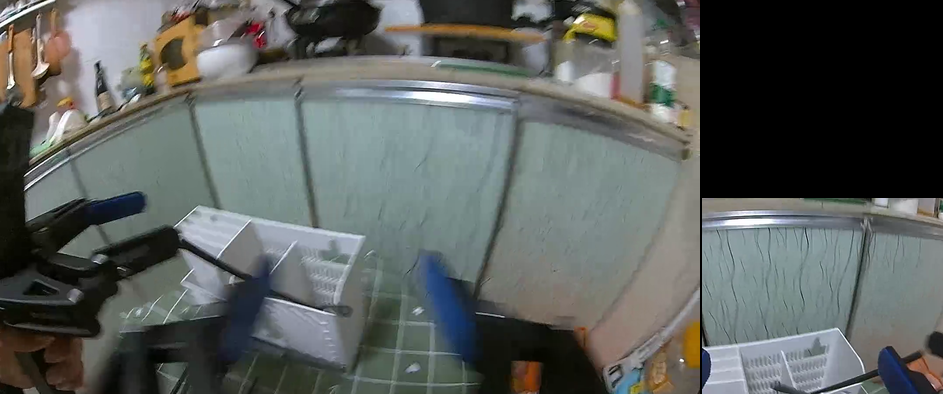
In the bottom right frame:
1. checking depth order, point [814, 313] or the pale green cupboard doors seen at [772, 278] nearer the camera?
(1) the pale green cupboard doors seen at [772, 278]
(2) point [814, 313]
1
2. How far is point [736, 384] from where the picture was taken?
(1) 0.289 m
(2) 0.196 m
2
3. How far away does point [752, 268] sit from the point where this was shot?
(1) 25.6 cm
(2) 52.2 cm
2
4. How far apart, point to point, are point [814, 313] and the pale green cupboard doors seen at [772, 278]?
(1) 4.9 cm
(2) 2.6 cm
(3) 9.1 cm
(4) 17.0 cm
4
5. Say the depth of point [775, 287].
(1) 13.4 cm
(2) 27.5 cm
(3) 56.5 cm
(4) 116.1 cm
3
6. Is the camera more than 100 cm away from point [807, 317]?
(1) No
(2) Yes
1
